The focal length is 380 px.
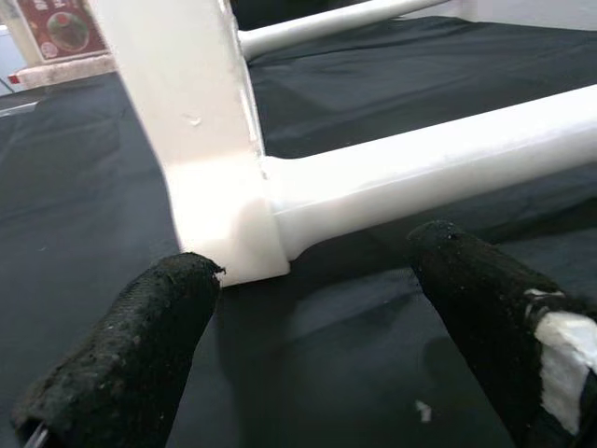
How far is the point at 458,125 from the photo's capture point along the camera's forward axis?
5.85 inches

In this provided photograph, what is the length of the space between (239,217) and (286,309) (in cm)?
4.3

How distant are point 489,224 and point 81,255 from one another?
21.2 centimetres

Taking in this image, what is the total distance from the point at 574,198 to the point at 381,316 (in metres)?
0.123

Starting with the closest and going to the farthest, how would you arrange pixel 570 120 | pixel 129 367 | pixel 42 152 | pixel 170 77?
pixel 129 367, pixel 170 77, pixel 570 120, pixel 42 152

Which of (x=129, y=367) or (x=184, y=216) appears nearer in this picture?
(x=129, y=367)

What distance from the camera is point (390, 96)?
1.216 ft

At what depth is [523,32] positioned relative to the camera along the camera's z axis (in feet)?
1.749

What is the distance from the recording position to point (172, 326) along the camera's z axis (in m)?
0.075

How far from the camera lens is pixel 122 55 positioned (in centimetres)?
11.7

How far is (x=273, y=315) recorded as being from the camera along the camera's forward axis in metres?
0.148

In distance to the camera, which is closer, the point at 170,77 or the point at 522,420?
the point at 522,420

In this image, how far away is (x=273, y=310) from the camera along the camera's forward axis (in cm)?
15.0

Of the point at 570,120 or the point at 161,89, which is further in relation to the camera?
the point at 570,120

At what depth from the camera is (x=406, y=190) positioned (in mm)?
143

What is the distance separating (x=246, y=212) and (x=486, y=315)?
8.3 cm

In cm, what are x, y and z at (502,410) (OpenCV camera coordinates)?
(3.7, 3.5, 7.1)

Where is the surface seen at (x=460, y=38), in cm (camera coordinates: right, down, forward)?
(23.1, -27.2, 55.6)

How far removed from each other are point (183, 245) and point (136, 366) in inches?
2.92

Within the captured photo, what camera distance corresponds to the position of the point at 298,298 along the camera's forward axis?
0.505 feet

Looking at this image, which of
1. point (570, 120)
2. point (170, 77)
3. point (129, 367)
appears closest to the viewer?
point (129, 367)

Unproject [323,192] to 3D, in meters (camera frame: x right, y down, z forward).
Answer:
(0.008, -0.012, 0.143)

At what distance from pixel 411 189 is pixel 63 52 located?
1.153 metres
